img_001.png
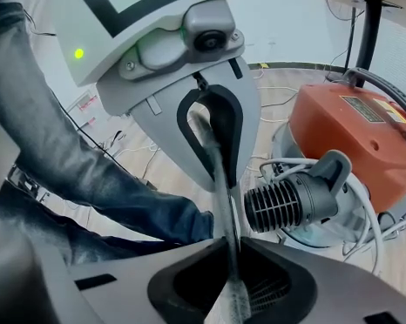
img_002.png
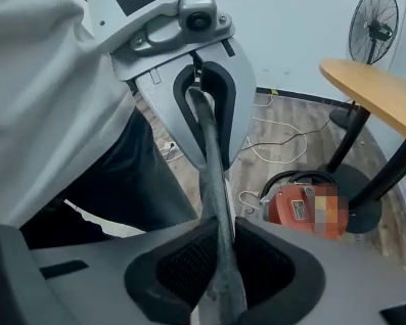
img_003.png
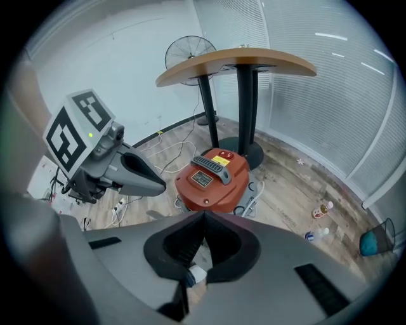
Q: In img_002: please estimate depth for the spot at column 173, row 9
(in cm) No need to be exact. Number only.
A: 8
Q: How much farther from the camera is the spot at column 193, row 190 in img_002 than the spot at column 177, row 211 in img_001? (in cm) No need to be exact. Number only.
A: 62
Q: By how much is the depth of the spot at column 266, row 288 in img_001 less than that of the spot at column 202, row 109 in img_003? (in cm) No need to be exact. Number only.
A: 189
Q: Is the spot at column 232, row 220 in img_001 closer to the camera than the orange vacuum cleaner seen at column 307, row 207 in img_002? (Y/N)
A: Y
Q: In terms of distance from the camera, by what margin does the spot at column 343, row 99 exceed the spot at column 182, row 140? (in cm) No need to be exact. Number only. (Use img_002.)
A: 126
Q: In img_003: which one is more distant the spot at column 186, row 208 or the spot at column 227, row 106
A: spot at column 227, row 106
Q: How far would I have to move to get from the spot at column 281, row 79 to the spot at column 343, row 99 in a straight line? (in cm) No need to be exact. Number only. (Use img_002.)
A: 90
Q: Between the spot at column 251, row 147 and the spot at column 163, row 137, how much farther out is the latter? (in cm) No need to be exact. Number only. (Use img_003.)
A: 64
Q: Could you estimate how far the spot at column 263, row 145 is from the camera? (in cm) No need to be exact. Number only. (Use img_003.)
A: 97
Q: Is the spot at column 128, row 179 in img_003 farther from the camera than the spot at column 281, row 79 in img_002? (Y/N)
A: N
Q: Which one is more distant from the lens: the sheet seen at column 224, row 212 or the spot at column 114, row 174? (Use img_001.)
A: spot at column 114, row 174
